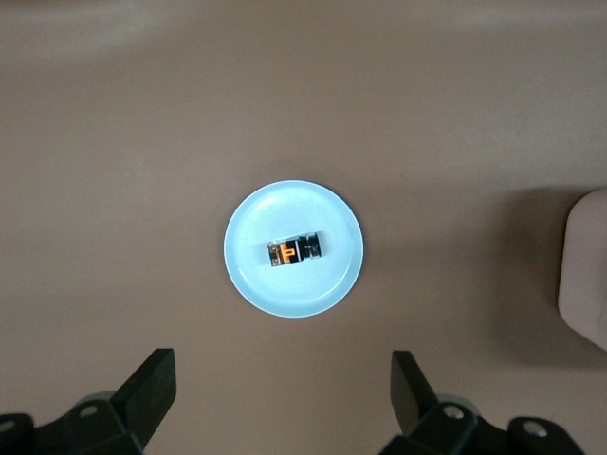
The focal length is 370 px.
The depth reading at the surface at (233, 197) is 19.7 inches.
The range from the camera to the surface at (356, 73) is 18.8 inches.
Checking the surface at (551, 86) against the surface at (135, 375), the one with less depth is the surface at (135, 375).
